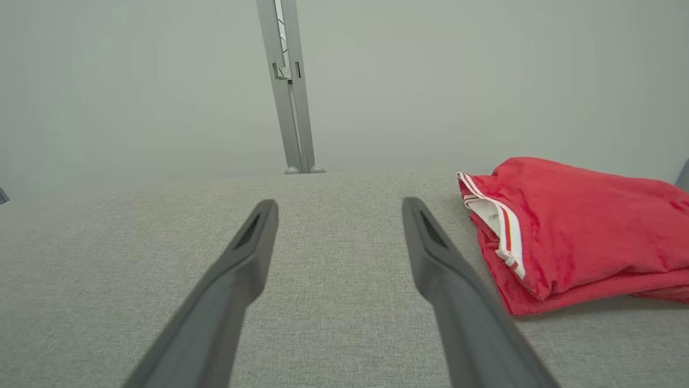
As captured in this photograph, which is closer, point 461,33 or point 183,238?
point 183,238

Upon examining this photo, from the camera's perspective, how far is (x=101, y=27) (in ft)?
2.146

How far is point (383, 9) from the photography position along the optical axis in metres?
0.622

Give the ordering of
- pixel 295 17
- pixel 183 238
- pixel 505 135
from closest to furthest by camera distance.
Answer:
pixel 183 238
pixel 295 17
pixel 505 135

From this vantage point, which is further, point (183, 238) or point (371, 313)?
point (183, 238)

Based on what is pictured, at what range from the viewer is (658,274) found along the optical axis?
0.244m

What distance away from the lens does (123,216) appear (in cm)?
42.3

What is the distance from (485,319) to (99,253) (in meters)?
0.432

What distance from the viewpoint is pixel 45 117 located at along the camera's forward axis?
0.775m

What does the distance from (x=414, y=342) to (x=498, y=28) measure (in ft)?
2.140

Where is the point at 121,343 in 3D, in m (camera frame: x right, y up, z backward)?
(-0.190, -0.128, -0.255)

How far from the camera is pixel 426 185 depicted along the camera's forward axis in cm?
45.0

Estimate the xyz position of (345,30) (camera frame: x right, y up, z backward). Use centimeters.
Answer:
(0.2, 34.6, -64.6)

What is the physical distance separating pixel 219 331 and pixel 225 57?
2.452 feet

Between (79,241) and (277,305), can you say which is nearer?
(277,305)

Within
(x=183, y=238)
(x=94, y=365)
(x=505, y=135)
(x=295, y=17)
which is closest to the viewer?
(x=94, y=365)

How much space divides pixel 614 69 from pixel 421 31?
16.71 inches

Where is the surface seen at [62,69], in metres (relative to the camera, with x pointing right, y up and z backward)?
(-0.702, 0.311, -0.706)

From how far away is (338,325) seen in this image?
10.28 inches

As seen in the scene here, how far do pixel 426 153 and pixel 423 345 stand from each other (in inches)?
23.71

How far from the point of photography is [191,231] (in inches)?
14.83

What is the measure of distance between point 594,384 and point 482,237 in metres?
0.144

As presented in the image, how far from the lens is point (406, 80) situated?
2.281ft
